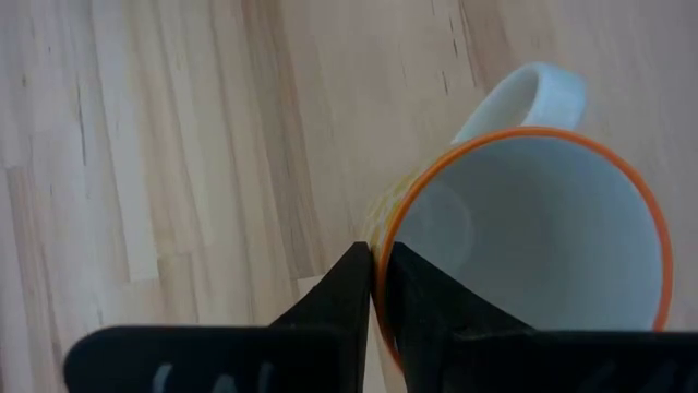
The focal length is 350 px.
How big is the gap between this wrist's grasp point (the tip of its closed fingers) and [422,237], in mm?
50

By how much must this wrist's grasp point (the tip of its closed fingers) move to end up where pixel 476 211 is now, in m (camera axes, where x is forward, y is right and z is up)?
(0.039, 0.042, 0.014)

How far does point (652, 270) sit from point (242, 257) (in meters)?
0.201

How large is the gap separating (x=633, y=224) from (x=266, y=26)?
22.7 centimetres

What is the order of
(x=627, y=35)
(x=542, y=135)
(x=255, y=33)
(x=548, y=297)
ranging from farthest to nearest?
(x=255, y=33), (x=627, y=35), (x=548, y=297), (x=542, y=135)

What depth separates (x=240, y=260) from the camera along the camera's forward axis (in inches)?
8.89

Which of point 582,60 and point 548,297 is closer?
point 548,297

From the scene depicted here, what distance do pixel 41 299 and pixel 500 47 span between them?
353 millimetres

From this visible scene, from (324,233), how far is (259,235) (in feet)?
0.141

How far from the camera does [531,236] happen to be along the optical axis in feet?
0.429

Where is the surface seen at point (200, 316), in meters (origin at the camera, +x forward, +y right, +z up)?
(0.229, -0.099, -0.075)

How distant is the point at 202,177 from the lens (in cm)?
23.5

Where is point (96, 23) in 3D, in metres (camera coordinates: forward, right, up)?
(0.260, -0.190, 0.132)

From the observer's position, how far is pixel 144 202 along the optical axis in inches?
9.52

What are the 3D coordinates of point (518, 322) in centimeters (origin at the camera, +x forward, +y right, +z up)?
(6.1, 2.9, -2.1)

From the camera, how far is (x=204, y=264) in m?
0.230

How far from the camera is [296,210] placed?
0.221m

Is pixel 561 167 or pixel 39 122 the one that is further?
pixel 39 122

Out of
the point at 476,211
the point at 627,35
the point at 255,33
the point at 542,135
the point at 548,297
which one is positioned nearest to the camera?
the point at 542,135

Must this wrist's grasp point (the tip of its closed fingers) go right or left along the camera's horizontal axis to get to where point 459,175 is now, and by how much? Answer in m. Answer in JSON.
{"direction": "right", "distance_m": 0.034}

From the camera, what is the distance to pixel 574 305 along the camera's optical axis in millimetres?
116

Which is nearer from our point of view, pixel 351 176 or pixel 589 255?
pixel 589 255

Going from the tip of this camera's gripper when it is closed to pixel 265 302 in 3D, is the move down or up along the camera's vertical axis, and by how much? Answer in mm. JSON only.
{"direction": "down", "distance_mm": 45}

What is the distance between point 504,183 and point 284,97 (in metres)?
0.152

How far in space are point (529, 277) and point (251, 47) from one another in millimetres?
214

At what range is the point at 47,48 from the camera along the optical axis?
0.267m

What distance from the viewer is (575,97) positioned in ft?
0.361
